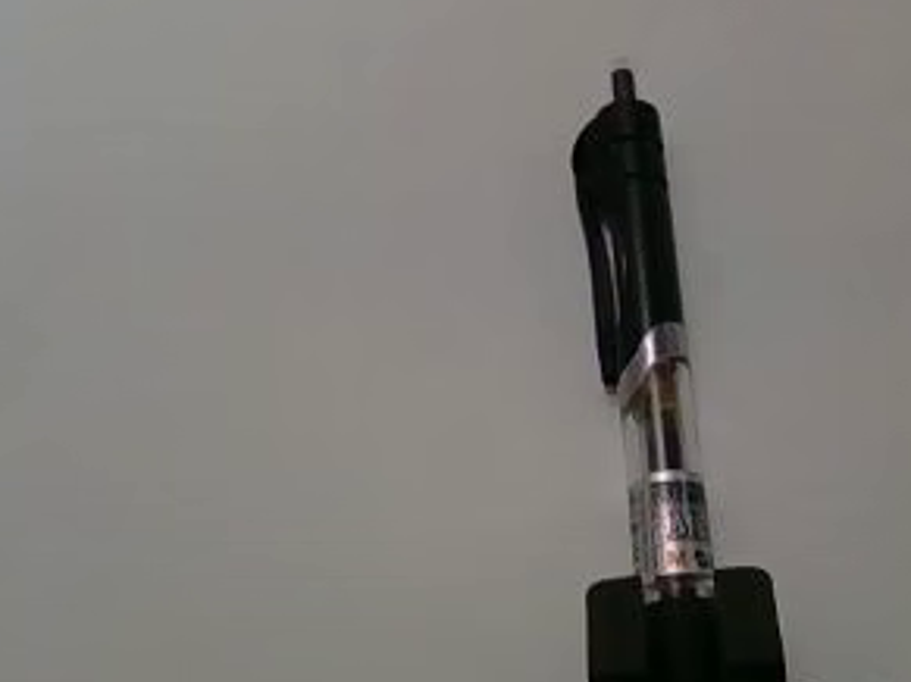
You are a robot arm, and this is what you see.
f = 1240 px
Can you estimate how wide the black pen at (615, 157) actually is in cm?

about 1.4cm

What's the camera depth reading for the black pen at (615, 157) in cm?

about 20.2cm

